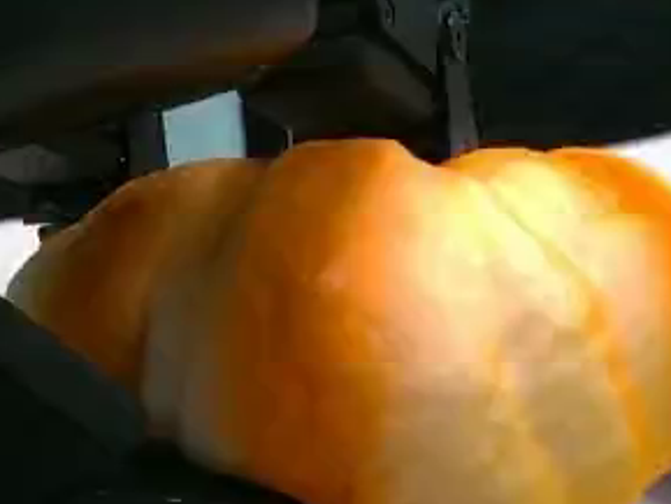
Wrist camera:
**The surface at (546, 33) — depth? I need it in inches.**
32.9 inches.

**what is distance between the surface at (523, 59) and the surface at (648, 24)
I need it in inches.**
4.6 inches.

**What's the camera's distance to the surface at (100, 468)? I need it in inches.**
3.5 inches.

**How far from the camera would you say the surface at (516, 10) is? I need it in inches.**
32.7 inches.

